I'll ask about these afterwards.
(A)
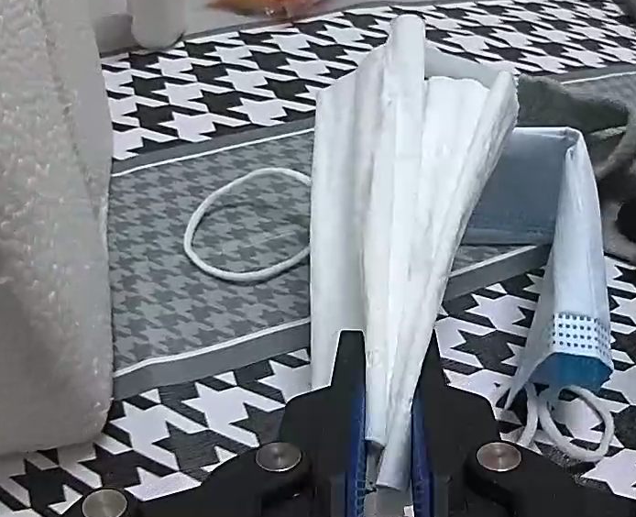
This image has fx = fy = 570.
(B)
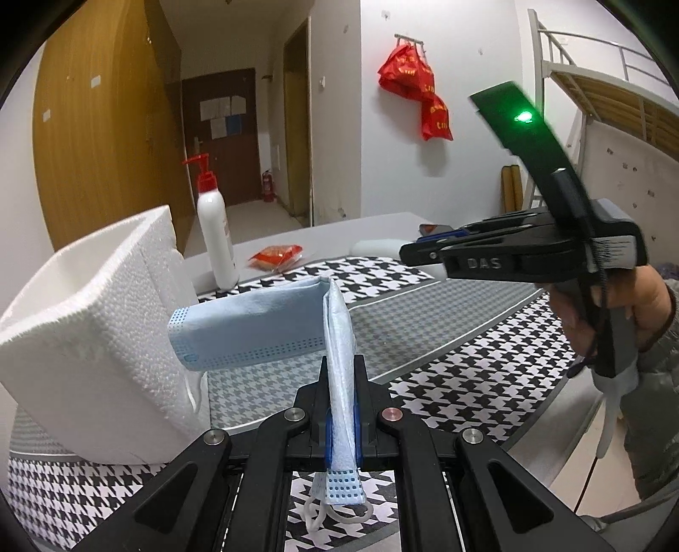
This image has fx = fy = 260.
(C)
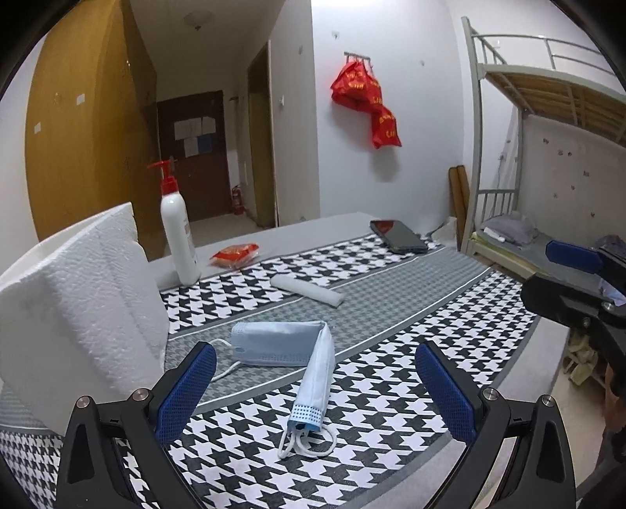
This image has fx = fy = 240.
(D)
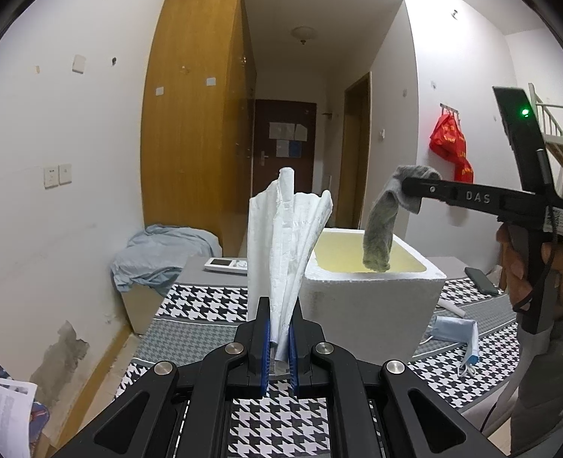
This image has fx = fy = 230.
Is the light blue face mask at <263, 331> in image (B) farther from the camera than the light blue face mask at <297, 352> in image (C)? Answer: no
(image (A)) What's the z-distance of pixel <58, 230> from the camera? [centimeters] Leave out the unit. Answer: 13.4
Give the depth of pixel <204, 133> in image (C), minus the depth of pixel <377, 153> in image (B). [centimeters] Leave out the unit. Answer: 168.0
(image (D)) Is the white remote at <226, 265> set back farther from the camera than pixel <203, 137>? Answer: no
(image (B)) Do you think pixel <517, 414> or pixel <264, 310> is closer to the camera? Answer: pixel <264, 310>
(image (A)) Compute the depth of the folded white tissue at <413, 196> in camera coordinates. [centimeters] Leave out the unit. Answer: 12.4
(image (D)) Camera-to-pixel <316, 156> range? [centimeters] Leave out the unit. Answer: 387.5
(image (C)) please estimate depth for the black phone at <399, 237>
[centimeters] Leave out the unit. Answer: 45.9
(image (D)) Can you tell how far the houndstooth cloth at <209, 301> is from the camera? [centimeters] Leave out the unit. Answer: 42.9
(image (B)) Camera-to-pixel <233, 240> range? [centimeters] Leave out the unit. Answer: 239.7
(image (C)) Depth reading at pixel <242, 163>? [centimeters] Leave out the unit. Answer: 306.4
